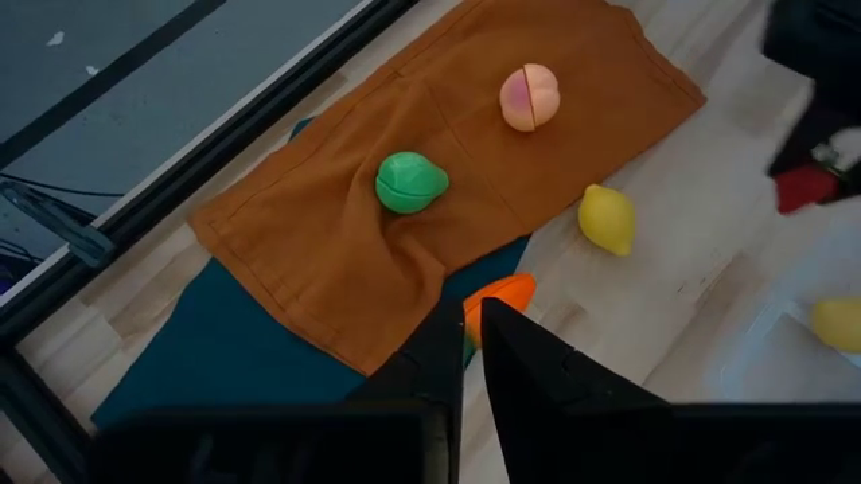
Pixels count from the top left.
Identify whether the carrot at pixel 515,288 is left or right of the gripper in the image.
right

In this wrist-cam shot, should you move up or down to point straight at the orange cloth at pixel 471,141?
up

From the tips of the fingers, how far forward along the approach axis is the orange cloth at pixel 471,141 (m)? Number only.
0.304

Estimate how much forward motion is left before the fingertips draw level with the carrot at pixel 515,288. (in m) Number only.
0.208

